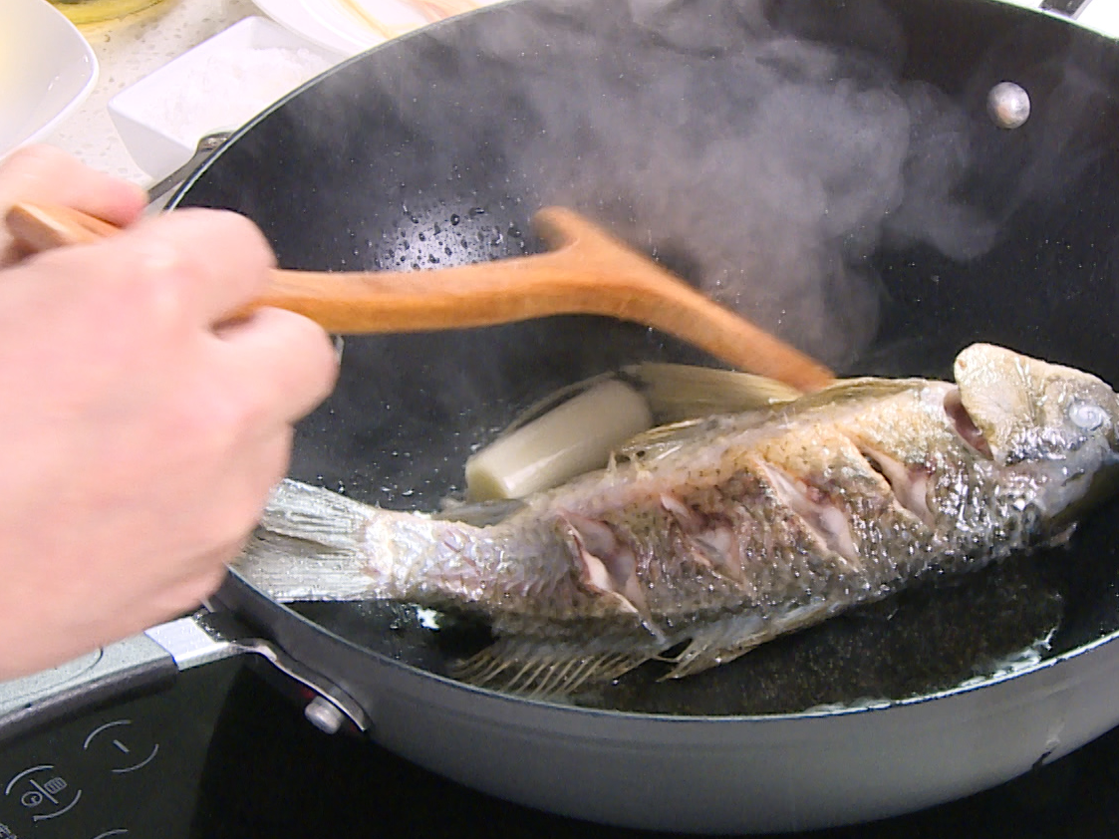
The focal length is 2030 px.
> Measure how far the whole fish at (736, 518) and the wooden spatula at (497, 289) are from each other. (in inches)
3.8 in.
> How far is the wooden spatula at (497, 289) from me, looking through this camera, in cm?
58.8 cm.
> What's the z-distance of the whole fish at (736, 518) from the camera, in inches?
22.2 in.
